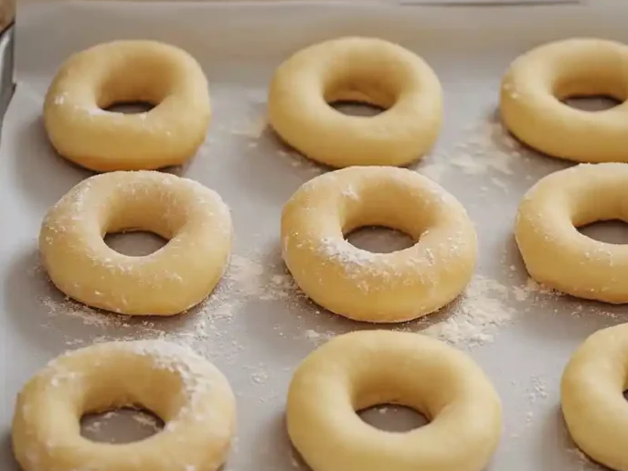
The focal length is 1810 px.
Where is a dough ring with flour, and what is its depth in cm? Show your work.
Position in the image: (132, 462)
Endpoints: (12, 439), (234, 413)
Apparent size = √((234 − 12)² + (439 − 413)²) = 224 px
Actual size ≈ 8.5 cm
Depth = focal length × actual size ÷ apparent size = 1810 × 8.5 ÷ 224 = 68.7 cm
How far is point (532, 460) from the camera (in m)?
0.70
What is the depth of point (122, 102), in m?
0.87
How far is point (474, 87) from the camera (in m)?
0.88
